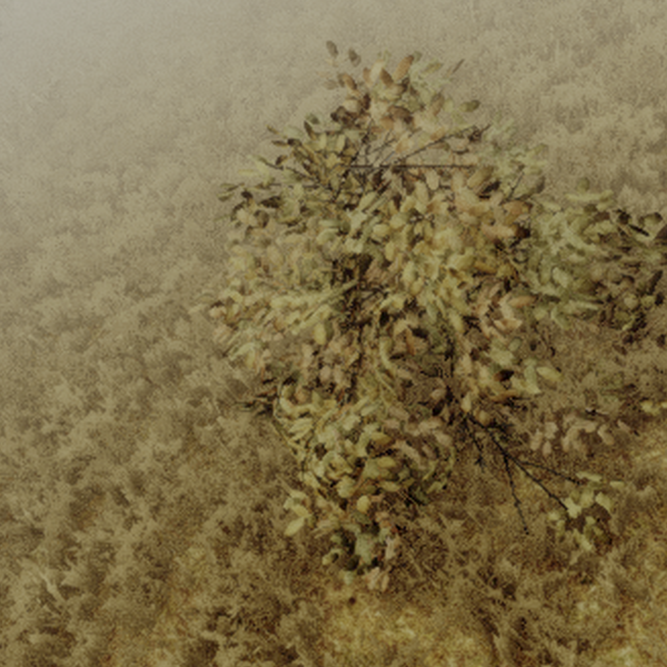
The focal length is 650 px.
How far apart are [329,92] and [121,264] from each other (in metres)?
3.69

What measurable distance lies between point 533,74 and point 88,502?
6339 mm

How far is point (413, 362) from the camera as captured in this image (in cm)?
380

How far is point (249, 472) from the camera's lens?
5460 mm

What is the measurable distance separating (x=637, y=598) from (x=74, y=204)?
9.20m

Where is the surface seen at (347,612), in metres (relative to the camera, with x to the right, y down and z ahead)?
(0.06, 1.79, 4.42)

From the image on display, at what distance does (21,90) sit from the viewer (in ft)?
50.8

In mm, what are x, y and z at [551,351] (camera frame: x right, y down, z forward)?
(1328, 93, 4285)

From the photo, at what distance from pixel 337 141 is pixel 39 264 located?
20.7ft

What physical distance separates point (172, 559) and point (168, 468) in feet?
2.63

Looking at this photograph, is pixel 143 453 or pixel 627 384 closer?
pixel 627 384

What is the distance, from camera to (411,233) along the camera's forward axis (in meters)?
3.16

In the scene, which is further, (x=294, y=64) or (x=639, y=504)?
(x=294, y=64)

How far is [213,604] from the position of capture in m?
4.24

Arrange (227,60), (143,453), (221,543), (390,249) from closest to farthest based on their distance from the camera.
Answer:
1. (390,249)
2. (221,543)
3. (143,453)
4. (227,60)

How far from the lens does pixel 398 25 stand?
9.82 m

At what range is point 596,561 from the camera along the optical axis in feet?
12.9

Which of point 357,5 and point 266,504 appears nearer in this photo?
point 266,504

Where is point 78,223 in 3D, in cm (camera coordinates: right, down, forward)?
(-402, -174, 969)

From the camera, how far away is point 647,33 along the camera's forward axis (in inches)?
269

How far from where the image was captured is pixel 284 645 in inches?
166

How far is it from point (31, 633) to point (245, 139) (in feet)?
22.6

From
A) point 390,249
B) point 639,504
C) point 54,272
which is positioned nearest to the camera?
point 390,249
